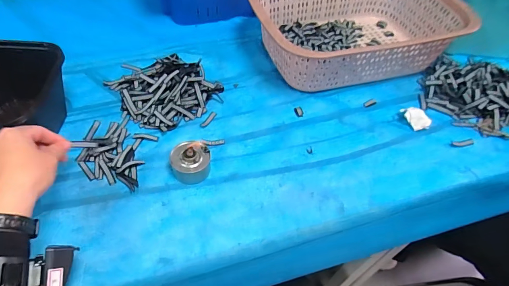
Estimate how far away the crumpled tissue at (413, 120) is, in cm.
52.6
